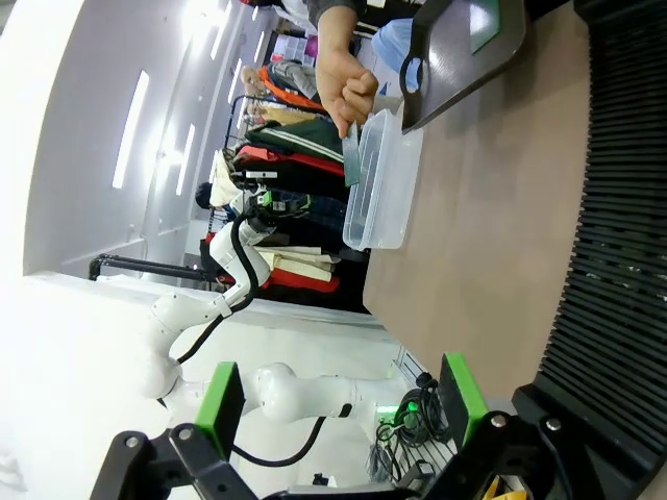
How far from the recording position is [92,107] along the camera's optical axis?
85.12 inches

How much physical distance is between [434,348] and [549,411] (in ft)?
1.107

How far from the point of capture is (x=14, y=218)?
161.2cm

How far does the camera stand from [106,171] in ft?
8.946

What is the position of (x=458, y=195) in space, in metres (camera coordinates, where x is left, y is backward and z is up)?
(-0.219, -0.639, 0.114)

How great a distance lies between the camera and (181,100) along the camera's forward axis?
427.8 cm

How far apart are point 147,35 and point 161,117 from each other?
1203mm

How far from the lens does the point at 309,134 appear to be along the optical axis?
75.66 inches

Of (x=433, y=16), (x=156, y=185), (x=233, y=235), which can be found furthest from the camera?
(x=156, y=185)

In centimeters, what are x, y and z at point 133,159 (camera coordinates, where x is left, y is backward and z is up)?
(202.4, -330.9, 99.9)

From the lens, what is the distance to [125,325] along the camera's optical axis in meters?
1.839

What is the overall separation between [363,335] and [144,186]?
10.298 ft

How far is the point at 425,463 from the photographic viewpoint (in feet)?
2.500

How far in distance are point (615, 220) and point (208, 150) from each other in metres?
6.875

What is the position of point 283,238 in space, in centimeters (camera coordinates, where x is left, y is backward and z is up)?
(28.2, -204.3, 11.7)

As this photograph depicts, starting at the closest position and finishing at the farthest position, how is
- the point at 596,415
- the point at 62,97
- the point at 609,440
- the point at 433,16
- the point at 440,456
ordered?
the point at 609,440
the point at 596,415
the point at 433,16
the point at 440,456
the point at 62,97

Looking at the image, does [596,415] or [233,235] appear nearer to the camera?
[596,415]

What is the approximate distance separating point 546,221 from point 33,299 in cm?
244.3

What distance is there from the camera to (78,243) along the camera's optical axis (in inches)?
95.06

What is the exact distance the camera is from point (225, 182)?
1.968 m

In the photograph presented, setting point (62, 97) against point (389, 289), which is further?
point (62, 97)

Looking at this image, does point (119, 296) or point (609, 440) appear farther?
point (119, 296)

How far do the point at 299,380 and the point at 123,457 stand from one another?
0.869 meters
